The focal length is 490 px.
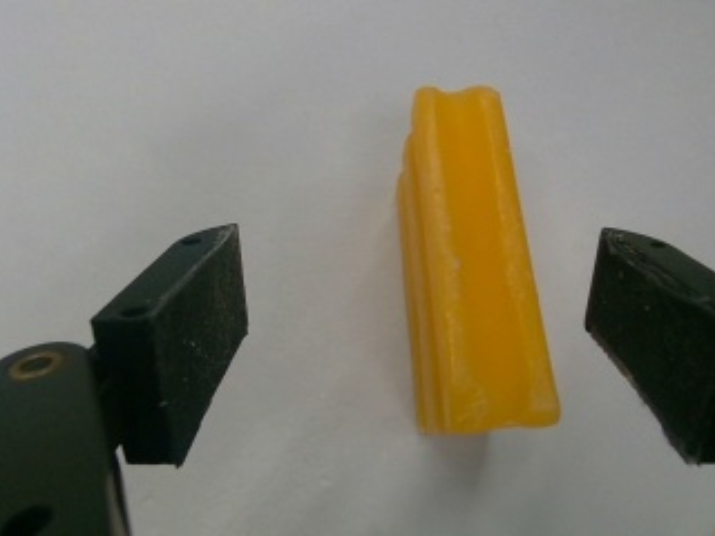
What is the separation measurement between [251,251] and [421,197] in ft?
0.29

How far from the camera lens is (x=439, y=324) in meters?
0.14

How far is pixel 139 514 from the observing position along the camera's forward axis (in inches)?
6.90

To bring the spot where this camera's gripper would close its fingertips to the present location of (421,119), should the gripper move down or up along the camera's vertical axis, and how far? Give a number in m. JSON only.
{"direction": "up", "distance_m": 0.044}

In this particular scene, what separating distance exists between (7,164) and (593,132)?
272 millimetres

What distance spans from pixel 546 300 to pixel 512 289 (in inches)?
2.96

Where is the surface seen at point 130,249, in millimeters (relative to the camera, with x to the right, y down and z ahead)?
(-95, -8, 211)

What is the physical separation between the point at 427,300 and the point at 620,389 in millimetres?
100

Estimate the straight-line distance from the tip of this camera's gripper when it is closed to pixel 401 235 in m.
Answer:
0.10

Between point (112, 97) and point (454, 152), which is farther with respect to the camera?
point (112, 97)

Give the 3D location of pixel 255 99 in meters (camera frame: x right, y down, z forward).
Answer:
(-0.049, -0.081, 0.237)

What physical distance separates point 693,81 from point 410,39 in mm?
151

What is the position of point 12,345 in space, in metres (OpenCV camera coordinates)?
(-0.134, 0.030, 0.197)

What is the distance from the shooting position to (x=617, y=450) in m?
0.18

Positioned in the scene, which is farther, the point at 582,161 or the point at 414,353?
the point at 582,161

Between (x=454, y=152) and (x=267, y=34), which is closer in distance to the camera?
(x=454, y=152)

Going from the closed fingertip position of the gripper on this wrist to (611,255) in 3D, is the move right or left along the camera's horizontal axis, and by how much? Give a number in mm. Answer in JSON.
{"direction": "right", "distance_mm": 39}

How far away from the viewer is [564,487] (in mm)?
179

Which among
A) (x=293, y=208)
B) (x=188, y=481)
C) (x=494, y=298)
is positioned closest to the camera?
(x=494, y=298)

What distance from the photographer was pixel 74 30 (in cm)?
25.0

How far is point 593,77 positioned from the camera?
243 mm

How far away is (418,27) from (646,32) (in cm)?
12.5

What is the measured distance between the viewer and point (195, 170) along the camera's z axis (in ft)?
0.73

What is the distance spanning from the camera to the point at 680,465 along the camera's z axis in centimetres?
18.1

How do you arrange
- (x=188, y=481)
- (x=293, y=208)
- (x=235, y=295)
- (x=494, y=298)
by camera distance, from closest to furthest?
1. (x=235, y=295)
2. (x=494, y=298)
3. (x=188, y=481)
4. (x=293, y=208)

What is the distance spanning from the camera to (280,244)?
0.696ft

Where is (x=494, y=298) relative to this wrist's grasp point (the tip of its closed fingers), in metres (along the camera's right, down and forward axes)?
(0.028, 0.013, 0.030)
